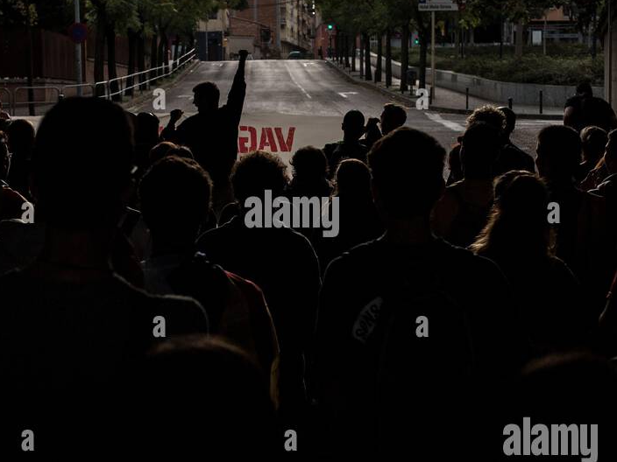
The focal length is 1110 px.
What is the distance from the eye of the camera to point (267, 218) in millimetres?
4426

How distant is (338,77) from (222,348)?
78134 mm

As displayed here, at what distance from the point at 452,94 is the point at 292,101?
842 cm

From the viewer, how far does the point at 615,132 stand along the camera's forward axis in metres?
6.16

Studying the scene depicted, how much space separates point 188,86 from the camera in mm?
66037

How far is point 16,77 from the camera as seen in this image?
163 ft

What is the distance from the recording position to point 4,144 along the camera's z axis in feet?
18.9

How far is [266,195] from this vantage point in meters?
4.63

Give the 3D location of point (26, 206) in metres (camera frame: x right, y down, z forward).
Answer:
(-1.43, -0.13, 5.63)

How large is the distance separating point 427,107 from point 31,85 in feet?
51.8

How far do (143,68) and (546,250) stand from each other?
72851 mm

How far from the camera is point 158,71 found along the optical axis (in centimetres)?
7047

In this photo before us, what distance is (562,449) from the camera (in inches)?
81.3

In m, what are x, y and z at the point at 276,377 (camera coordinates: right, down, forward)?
(-0.10, 0.47, 3.56)

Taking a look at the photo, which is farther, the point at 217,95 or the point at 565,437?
the point at 217,95

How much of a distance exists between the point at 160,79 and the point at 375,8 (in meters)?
16.4

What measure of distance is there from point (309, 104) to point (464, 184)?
150 ft

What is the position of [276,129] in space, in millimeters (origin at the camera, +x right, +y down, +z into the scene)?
(-325, -1036, 11295)

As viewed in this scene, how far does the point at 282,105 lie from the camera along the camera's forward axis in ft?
167
